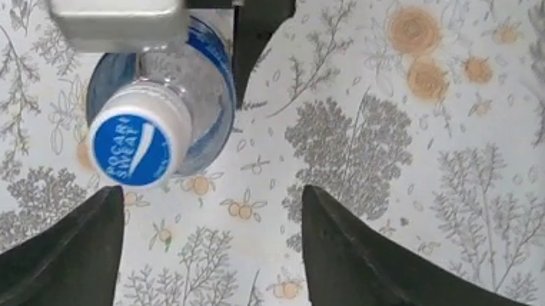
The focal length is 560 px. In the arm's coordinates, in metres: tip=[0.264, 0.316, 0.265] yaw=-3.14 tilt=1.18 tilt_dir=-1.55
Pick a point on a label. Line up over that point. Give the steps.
Label: pixel (132, 150)
Where the gripper would land: (231, 264)
Offset right in the picture: about -0.026 m
Offset up in the picture: about 0.019 m
Picture right, in the arm's axes = (cos(yaw), sin(yaw)) = (cos(-3.14), sin(-3.14)) = (-1.000, -0.002)
Picture up, in the arm's axes = (-sin(yaw), cos(yaw)) = (0.002, -1.000)
Move = offset right * picture right + offset up * picture up = -0.026 * (-1.000, -0.002) + 0.019 * (0.002, -1.000) = (0.026, -0.019) m
New position = tip + move = (0.264, 0.316) + (0.026, -0.019) = (0.290, 0.297) m
Distance to move = sqrt(0.026^2 + (-0.019)^2) = 0.032 m
Lined up before moving (within 0.02 m)? 0.032 >= 0.02, so no
